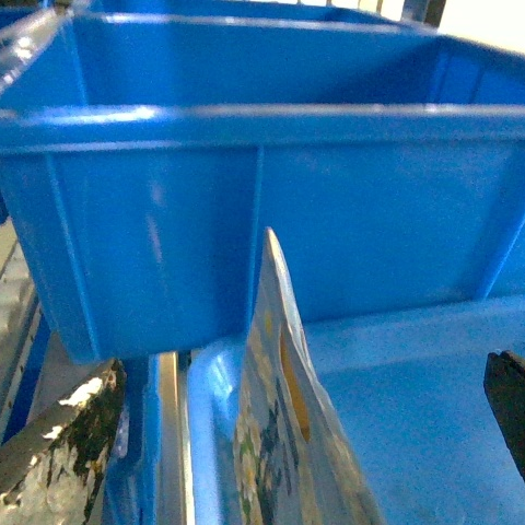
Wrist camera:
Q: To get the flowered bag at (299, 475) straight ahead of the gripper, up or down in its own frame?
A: Down.
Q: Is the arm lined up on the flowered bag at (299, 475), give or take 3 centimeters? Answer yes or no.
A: No.
